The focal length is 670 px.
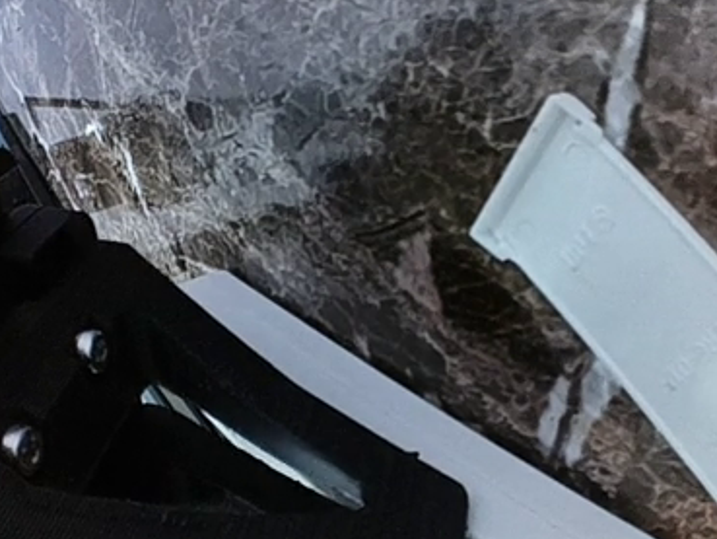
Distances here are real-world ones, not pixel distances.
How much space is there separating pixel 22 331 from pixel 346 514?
0.057 meters

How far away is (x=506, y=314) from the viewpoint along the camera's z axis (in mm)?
100

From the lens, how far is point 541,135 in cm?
7.9

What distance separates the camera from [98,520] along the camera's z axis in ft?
0.250

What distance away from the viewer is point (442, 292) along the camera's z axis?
0.364 feet

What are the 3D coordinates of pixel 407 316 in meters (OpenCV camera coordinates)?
(0.009, 0.009, 0.121)

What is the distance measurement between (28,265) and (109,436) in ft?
0.101

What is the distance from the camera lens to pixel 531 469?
9.9 cm

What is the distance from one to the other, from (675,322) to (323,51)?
76 mm

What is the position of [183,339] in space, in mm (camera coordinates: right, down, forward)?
(-28, 11, 105)

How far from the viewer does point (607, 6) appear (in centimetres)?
6.8

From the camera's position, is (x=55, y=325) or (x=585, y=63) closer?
(x=585, y=63)

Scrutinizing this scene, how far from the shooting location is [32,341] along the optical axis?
0.094 meters

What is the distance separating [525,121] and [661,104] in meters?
0.021

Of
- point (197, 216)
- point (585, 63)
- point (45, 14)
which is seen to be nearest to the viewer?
point (585, 63)

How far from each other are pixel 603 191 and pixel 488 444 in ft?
0.162

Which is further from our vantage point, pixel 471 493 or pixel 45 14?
pixel 45 14

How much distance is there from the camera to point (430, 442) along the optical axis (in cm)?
10.9

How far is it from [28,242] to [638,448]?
0.102 metres

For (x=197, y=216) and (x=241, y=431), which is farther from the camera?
(x=197, y=216)

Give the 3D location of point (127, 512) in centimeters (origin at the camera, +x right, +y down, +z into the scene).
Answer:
(-3.0, 3.1, 7.8)

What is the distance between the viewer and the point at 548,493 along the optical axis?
0.094 metres

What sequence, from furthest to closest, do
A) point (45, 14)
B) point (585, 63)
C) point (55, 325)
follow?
point (45, 14) > point (55, 325) > point (585, 63)
